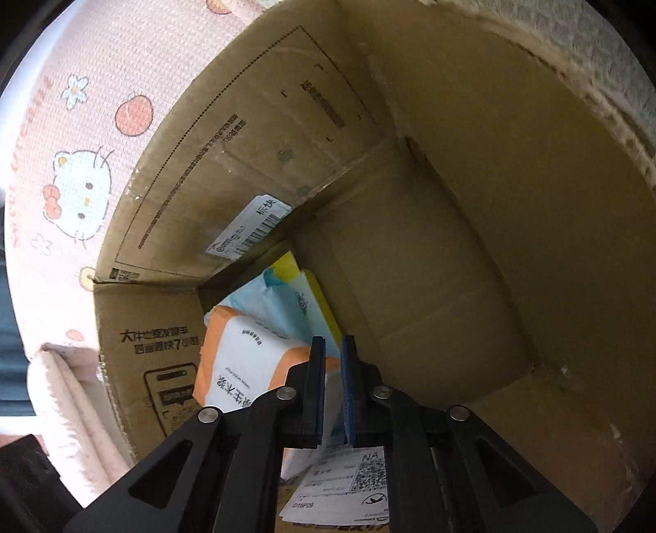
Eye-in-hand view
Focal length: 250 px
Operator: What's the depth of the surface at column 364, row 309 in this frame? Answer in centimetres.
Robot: 23.5 centimetres from the camera.
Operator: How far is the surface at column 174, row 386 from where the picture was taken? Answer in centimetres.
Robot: The depth is 19.0 centimetres.
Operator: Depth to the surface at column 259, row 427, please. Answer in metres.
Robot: Close to 0.062 metres.
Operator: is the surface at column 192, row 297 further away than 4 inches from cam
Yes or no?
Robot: Yes.
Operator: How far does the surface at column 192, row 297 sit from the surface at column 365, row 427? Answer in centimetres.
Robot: That's roughly 24.3 centimetres.
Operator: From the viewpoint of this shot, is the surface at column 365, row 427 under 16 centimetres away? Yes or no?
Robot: Yes.
